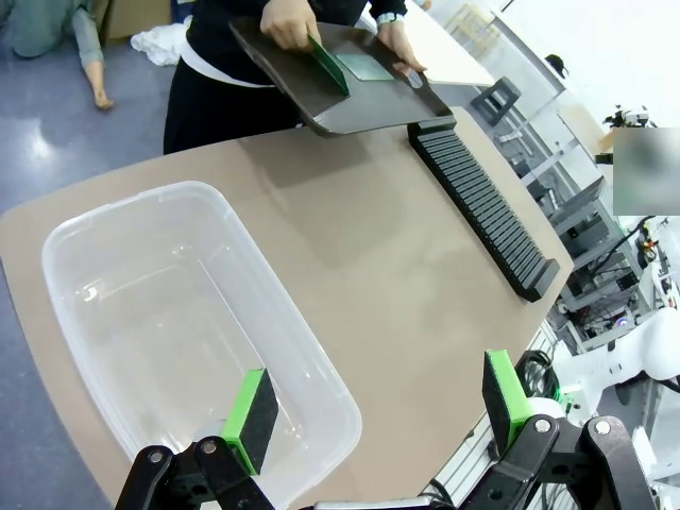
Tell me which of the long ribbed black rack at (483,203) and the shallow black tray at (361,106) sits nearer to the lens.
the shallow black tray
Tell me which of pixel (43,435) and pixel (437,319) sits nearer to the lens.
pixel (437,319)
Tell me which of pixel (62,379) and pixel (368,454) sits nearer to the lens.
pixel (62,379)
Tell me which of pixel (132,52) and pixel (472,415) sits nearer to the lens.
pixel (472,415)
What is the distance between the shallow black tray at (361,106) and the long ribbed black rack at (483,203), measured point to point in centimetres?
~40.9 cm
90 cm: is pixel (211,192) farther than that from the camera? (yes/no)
no
